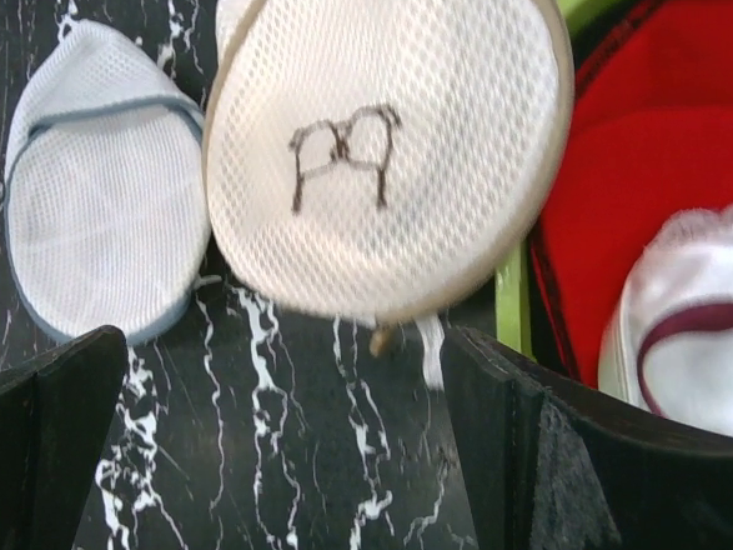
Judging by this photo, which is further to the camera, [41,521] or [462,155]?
[462,155]

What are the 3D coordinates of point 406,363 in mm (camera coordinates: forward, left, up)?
(301, -21, -48)

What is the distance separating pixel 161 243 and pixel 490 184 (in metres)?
0.20

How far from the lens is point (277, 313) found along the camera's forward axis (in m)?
0.32

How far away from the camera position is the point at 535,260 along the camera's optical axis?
21.6 centimetres

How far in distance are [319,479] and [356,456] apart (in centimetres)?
2.8

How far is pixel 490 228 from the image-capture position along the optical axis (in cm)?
18.6

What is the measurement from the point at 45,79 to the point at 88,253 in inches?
4.46

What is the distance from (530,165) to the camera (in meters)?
0.18

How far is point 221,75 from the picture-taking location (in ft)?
0.81

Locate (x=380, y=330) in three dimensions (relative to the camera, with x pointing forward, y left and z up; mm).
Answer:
(298, -7, -30)

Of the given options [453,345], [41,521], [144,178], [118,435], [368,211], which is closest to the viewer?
[41,521]

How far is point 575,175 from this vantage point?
0.700 ft

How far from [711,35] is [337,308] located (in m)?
0.17

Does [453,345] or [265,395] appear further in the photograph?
[265,395]

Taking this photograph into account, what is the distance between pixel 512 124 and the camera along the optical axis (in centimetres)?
17.8

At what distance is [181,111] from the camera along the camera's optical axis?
29.6 cm
